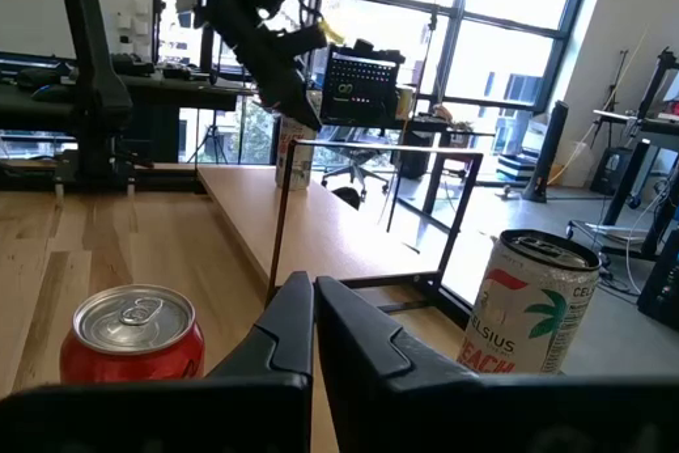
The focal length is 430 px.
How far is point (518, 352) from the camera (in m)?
0.249
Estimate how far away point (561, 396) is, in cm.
3.6
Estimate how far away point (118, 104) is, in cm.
65.3
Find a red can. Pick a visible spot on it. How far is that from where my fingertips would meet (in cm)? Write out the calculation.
Where the fingertips would meet: at (324, 291), depth ≈ 10.9 cm
Red can: at (134, 341), depth ≈ 18.0 cm
Forward = object depth - fingertip depth = 18.0 - 10.9 = 7.1 cm
Right of the fingertips ≈ -7.4 cm
Down from the fingertips ≈ 3.3 cm
Straight-line distance = √(forward² + right² + down²) = √(7.1² + (-7.4)² + 3.3²) = 10.8 cm
